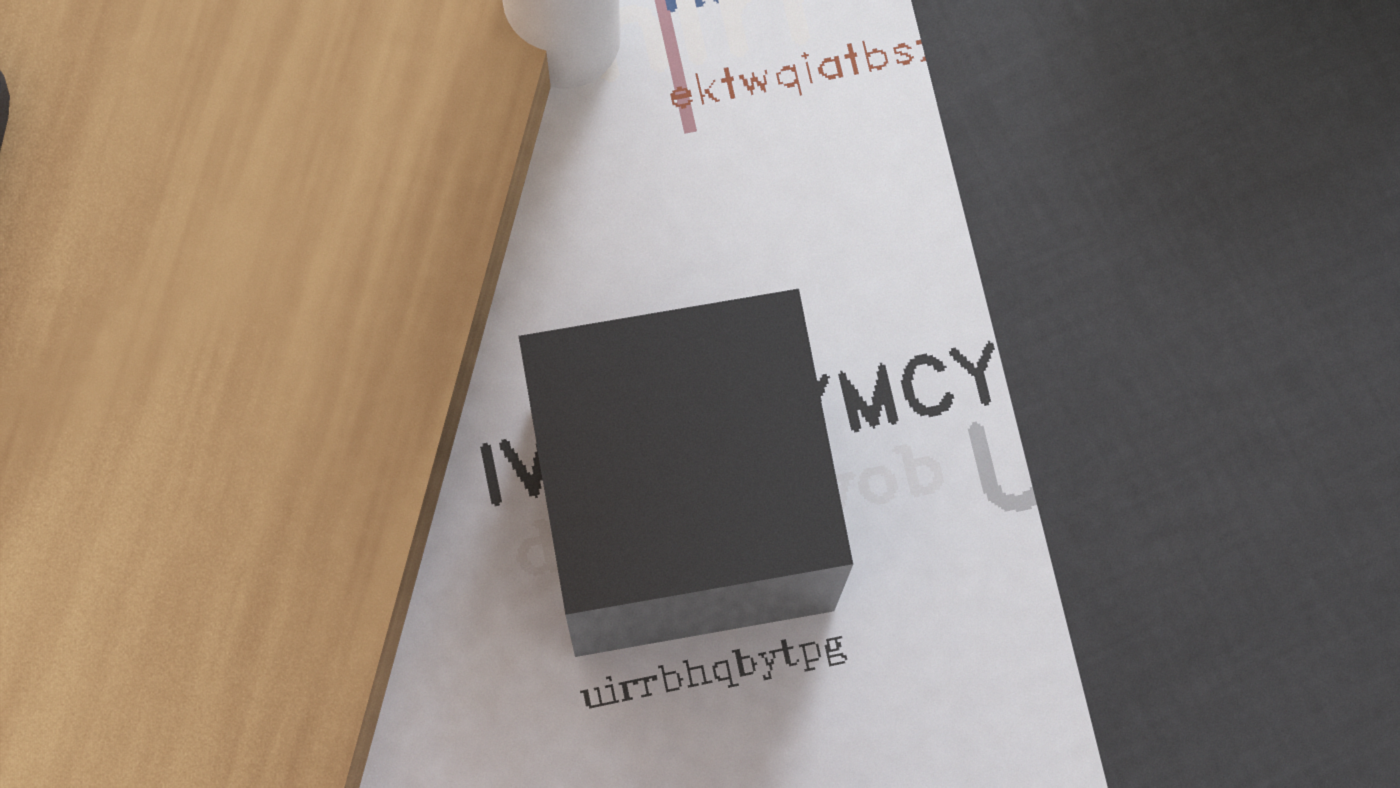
**Question:** Tell me the distance from the viewpoint to the block at [686, 471]. Reply in plain English.
**Answer:** 32.0cm or so.

**Question:** Is the spot at [1343, 467] more distant from the camera than 55cm? Return a boolean.
**Answer:** False

**Question:** For this image, determine the depth of the spot at [242, 746]. Reply in plain English.
**Answer:** It's 33.3cm away.

**Question:** Is the spot at [390, 262] out past 20cm from the camera? Return a boolean.
**Answer:** True

**Question:** Estimate the distance from the camera to the spot at [400, 202]. Reply in plain English.
**Answer:** About 35.2cm from the camera.

**Question:** From this vantage point, how far off is the spot at [5, 57]? Reply in plain English.
**Answer:** The camera is 35.6cm from the spot at [5, 57].

